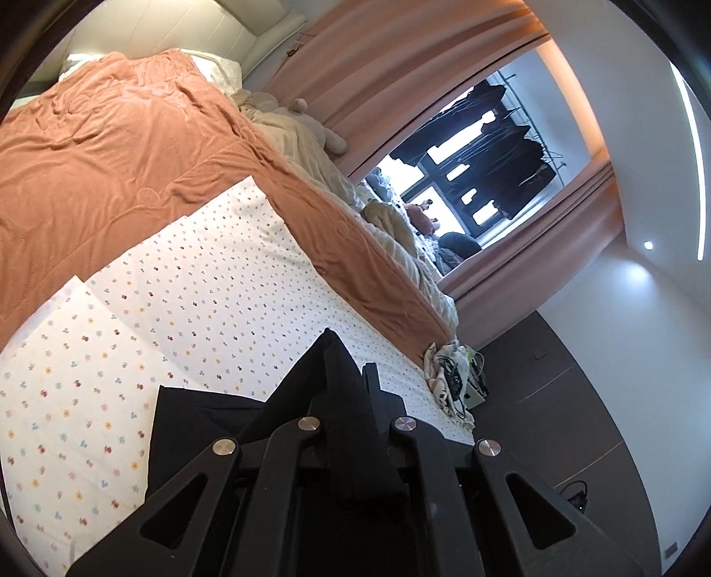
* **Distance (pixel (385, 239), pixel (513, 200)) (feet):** 5.1
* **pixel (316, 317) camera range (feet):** 2.0
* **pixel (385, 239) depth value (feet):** 3.0
